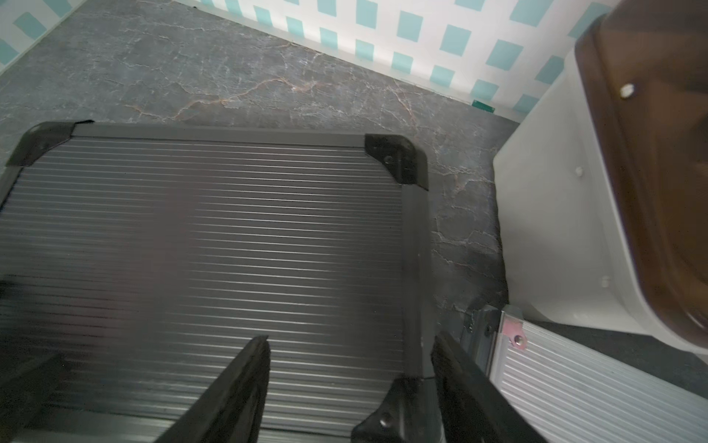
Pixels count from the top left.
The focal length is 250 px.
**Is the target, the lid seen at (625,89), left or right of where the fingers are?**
right

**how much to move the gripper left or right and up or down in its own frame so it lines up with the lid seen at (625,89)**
Right: 14.9 cm, up: 8.4 cm.

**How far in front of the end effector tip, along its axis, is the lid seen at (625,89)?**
Approx. 8.6 cm.

